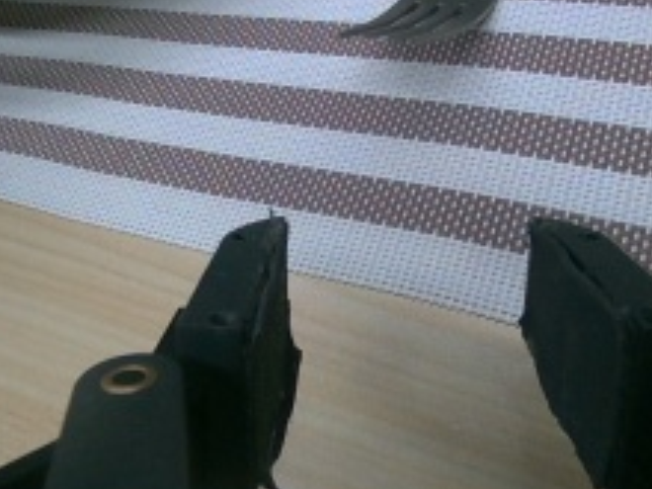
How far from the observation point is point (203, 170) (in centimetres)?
16.3

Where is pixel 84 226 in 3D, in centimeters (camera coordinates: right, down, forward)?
(-6.2, -0.5, 16.7)

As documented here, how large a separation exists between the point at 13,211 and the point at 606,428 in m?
0.159

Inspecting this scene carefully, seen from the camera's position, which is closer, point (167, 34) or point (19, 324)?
point (19, 324)

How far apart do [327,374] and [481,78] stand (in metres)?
0.077

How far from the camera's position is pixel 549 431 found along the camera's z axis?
4.46 inches

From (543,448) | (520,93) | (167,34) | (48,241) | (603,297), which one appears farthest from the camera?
(167,34)

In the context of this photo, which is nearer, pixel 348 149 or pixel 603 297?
pixel 603 297

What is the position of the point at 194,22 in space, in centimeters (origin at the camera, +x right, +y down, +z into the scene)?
(-3.9, -6.6, 18.9)

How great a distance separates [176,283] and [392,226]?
2.04 inches

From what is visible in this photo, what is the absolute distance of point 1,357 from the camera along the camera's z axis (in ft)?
0.511

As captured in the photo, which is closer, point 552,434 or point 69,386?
point 552,434

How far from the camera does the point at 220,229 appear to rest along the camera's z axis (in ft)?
0.503

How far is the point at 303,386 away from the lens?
131 millimetres

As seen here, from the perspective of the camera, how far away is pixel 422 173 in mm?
143

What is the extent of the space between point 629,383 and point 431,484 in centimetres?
5.6

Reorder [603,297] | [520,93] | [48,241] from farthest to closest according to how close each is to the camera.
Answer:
[48,241] → [520,93] → [603,297]

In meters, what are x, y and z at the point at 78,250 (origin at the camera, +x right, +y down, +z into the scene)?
(-0.062, 0.001, 0.164)

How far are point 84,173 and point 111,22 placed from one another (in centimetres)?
5.7

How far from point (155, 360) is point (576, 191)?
9.5 cm

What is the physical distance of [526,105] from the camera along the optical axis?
14.3cm

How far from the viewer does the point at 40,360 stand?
5.99 inches

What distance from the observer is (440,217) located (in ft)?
0.451
